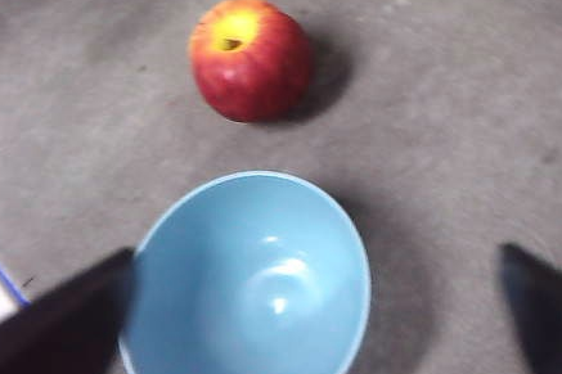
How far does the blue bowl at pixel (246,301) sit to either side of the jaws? left by 40 mm
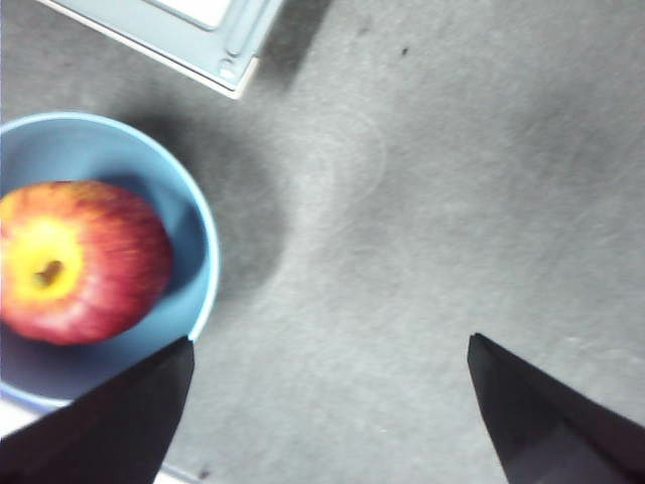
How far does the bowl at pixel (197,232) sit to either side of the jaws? left by 69 mm
